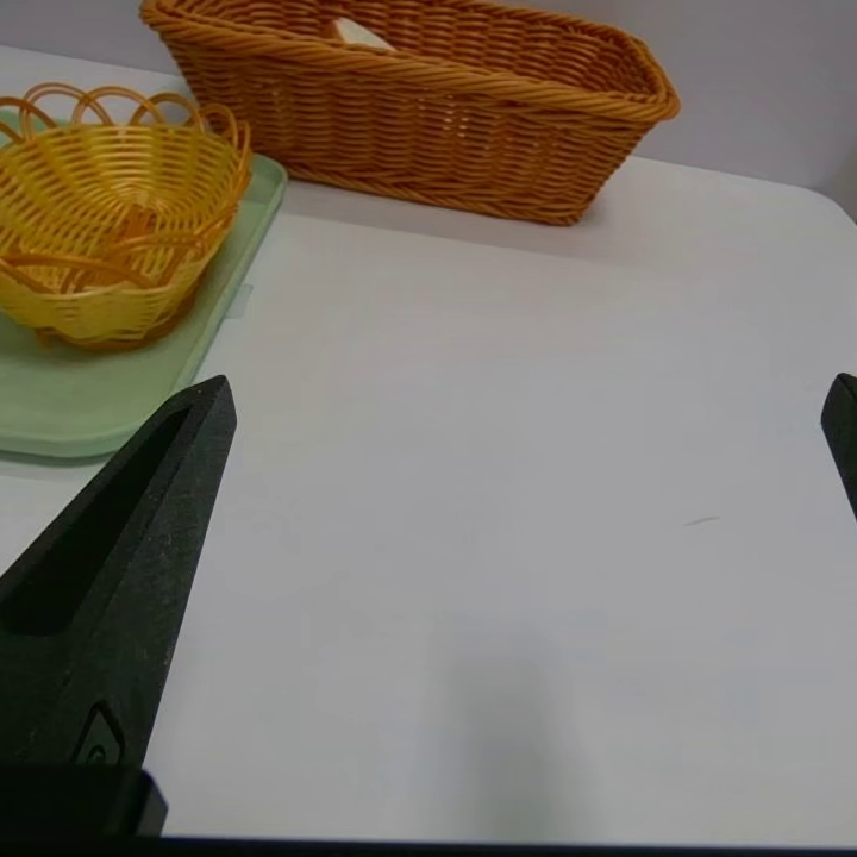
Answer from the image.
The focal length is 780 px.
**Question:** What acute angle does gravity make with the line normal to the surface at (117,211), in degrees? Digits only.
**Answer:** 5

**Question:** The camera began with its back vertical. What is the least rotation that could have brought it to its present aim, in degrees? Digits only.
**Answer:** 39

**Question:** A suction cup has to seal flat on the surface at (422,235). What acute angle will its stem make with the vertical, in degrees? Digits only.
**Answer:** 0

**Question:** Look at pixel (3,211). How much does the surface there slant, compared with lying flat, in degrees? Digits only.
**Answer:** 58

